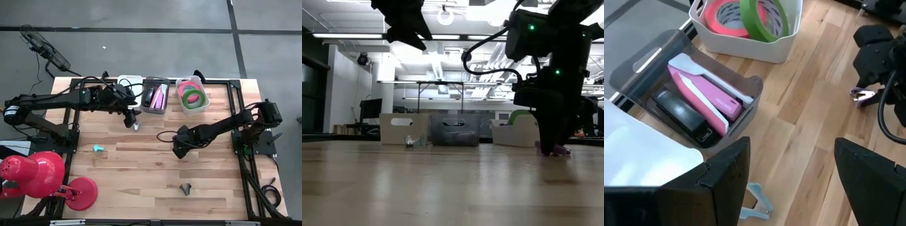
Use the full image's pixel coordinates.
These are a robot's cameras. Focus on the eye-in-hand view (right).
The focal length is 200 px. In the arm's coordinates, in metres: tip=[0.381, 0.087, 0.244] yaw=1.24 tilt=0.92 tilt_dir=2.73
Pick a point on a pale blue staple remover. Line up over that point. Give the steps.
Pale blue staple remover: at (763, 206)
Going straight down, the gripper lands at: (766, 208)
Error right in the picture ≈ -0.004 m
Error up in the picture ≈ 0.004 m
Picture right, in the arm's axes = (cos(yaw), sin(yaw)) = (cos(1.24), sin(1.24)) = (0.325, 0.946)
Picture up, in the arm's axes = (-sin(yaw), cos(yaw)) = (-0.946, 0.325)
Move = error right · picture right + error up · picture up = -0.004 · (0.325, 0.946) + 0.004 · (-0.946, 0.325) = (-0.005, -0.002) m
Target = tip + move = (0.381, 0.087) + (-0.005, -0.002) = (0.376, 0.085) m
Length of the move = √((-0.005)² + (-0.002)²) = 0.005 m
Lined up before the move (within 0.02 m)? 0.005 < 0.02, so yes
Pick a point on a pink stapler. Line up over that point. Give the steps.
Pink stapler: at (707, 94)
Going straight down, the gripper lands at: (766, 208)
Error right in the picture ≈ -0.107 m
Error up in the picture ≈ 0.172 m
Picture right, in the arm's axes = (cos(yaw), sin(yaw)) = (cos(1.24), sin(1.24)) = (0.325, 0.946)
Picture up, in the arm's axes = (-sin(yaw), cos(yaw)) = (-0.946, 0.325)
Move = error right · picture right + error up · picture up = -0.107 · (0.325, 0.946) + 0.172 · (-0.946, 0.325) = (-0.197, -0.045) m
Target = tip + move = (0.381, 0.087) + (-0.197, -0.045) = (0.184, 0.042) m
Length of the move = √((-0.197)² + (-0.045)²) = 0.202 m
Lined up before the move (within 0.02 m)? 0.202 ≥ 0.02, so no
